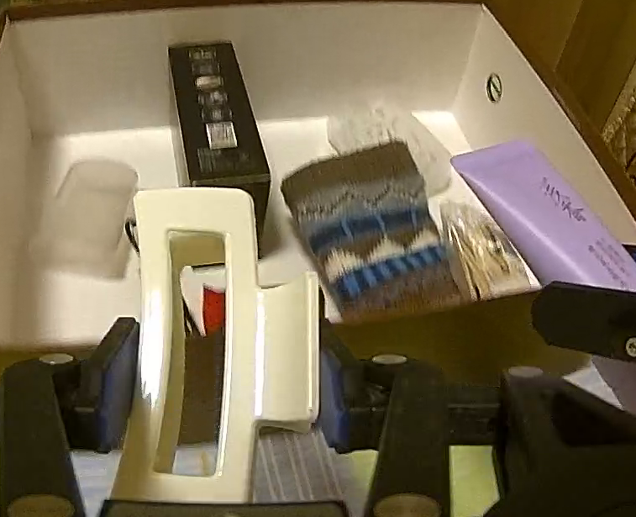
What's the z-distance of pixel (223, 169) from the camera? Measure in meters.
Roughly 0.328 m.

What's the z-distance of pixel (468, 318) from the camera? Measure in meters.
Roughly 0.259 m.

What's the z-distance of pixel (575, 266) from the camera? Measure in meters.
Roughly 0.175 m.

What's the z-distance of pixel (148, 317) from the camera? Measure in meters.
Roughly 0.143 m.

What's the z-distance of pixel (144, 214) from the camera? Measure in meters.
Roughly 0.150 m.

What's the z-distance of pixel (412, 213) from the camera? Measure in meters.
Roughly 0.387 m.

